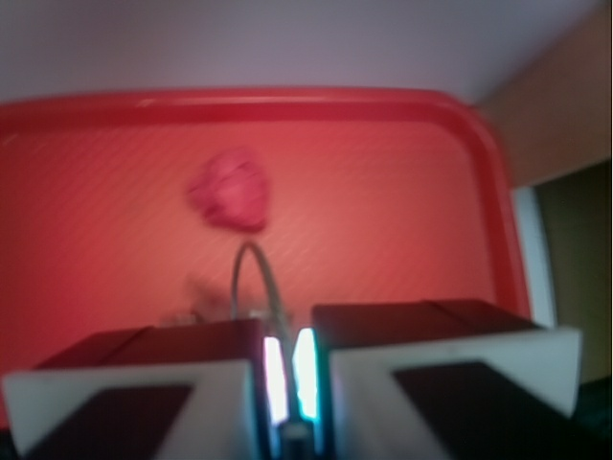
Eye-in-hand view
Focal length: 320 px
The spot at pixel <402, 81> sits 224 millimetres from the camera.
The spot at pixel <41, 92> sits 206 millimetres from the camera.
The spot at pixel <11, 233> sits 195 millimetres from the camera.
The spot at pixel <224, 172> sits 183 millimetres from the camera.
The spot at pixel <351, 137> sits 235 millimetres from the camera.
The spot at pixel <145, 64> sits 194 millimetres from the camera.
